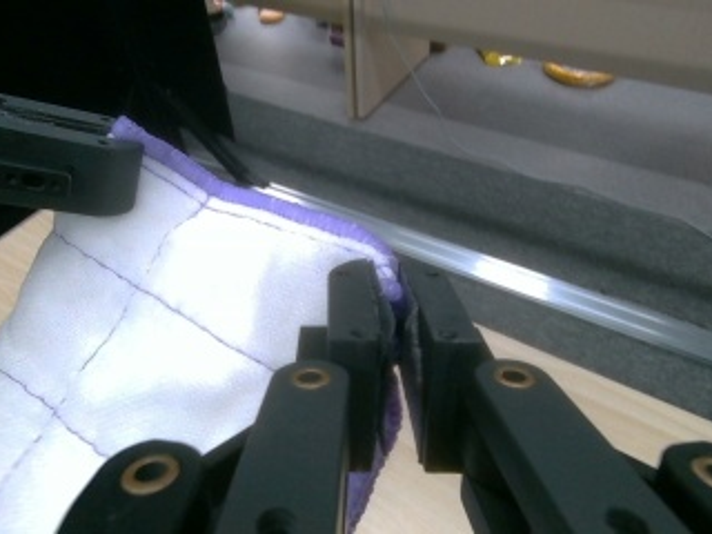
hey which is further back, pixel x=159, y=363 or pixel x=495, y=112
Format: JSON Answer: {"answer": "pixel x=495, y=112"}
hey which is further back, pixel x=163, y=112 or pixel x=47, y=43
Format: JSON Answer: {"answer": "pixel x=163, y=112"}
hey which is further back, pixel x=588, y=147 or pixel x=628, y=283
Format: JSON Answer: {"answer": "pixel x=588, y=147"}
